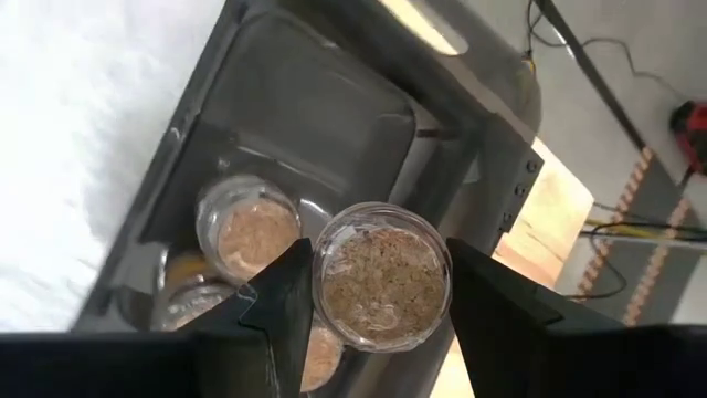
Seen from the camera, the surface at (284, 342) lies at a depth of 69 mm.
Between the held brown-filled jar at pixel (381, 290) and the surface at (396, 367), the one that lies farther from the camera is the surface at (396, 367).
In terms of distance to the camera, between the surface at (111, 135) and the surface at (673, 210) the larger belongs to the surface at (673, 210).
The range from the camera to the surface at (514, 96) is 167 mm.
